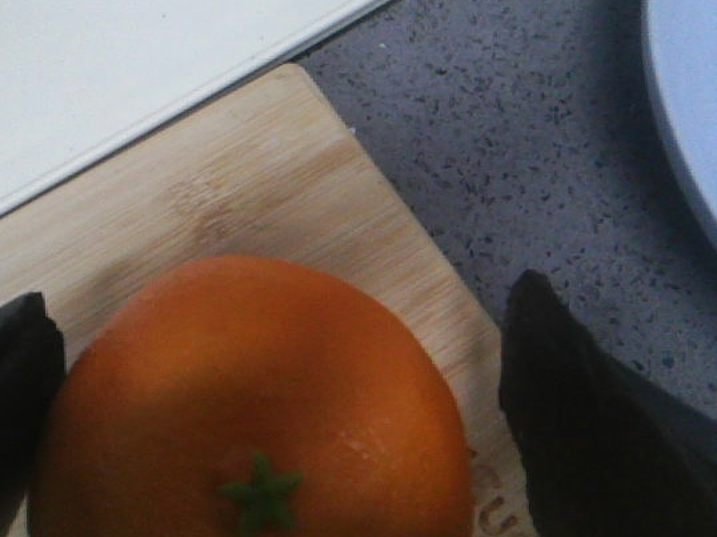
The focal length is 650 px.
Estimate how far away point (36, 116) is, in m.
0.184
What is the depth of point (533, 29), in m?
0.196
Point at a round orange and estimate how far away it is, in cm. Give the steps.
Location: (249, 372)
Opposite edges: (53, 405), (455, 405)
Size in pixels = 455 - 53 = 402 px
Actual size ≈ 6.1 cm
Depth = focal length · actual size / size in pixels = 650 · 6.1 / 402 = 9.9 cm
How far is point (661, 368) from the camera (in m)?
0.163
